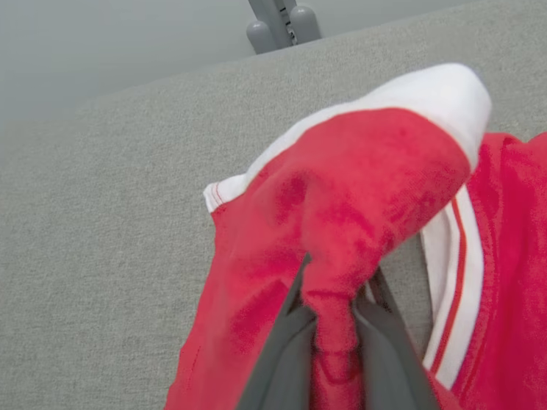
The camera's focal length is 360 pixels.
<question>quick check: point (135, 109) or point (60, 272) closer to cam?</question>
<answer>point (60, 272)</answer>
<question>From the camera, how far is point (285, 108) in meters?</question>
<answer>roughly 0.302 metres</answer>
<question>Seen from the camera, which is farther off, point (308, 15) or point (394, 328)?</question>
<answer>point (308, 15)</answer>
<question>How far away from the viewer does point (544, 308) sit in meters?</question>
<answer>roughly 0.139 metres</answer>
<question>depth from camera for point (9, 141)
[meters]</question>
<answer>roughly 0.450 metres</answer>
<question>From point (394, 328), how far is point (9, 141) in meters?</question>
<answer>roughly 0.503 metres</answer>
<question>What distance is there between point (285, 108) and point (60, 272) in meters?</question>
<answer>roughly 0.209 metres</answer>
